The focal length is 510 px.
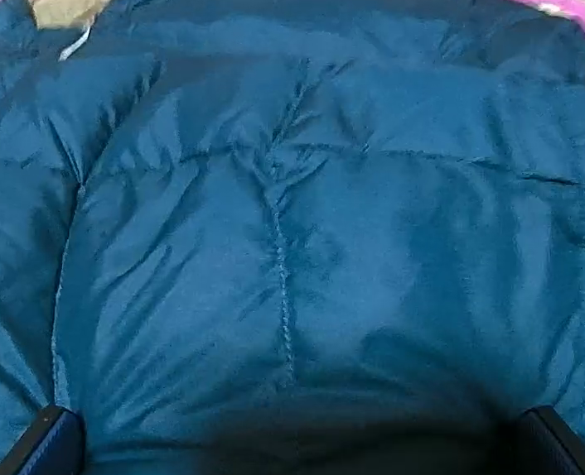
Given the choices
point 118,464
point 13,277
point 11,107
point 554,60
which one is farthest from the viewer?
point 554,60

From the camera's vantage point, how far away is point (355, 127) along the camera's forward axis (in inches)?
5.14

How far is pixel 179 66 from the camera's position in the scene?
0.577 feet

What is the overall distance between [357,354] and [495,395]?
0.101ft

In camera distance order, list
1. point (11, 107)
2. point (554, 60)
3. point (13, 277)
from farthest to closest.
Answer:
point (554, 60) → point (11, 107) → point (13, 277)

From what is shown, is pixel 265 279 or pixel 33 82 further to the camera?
pixel 33 82

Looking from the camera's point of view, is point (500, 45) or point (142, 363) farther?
point (500, 45)

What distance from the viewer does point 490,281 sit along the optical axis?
10.5cm

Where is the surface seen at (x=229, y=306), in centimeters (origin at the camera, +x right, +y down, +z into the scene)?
(-1.3, 1.5, 10.7)

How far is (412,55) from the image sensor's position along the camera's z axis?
21.4cm

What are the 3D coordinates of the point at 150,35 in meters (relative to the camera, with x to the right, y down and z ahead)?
(-0.072, -0.103, 0.239)

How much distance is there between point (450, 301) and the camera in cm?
10.3

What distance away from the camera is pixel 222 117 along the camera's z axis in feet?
0.465

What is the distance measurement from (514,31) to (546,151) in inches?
5.39

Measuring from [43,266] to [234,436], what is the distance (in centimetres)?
6.9

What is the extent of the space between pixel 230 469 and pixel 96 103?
5.01 inches

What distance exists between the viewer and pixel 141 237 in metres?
0.122

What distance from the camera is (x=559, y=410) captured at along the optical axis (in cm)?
9.6

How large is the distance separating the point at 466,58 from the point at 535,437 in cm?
17.7

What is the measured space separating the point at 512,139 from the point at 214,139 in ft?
0.263

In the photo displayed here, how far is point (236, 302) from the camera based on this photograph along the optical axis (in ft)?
0.350

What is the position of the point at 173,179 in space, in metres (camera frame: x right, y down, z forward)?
(-0.031, -0.015, 0.131)

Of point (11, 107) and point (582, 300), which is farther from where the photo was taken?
point (11, 107)
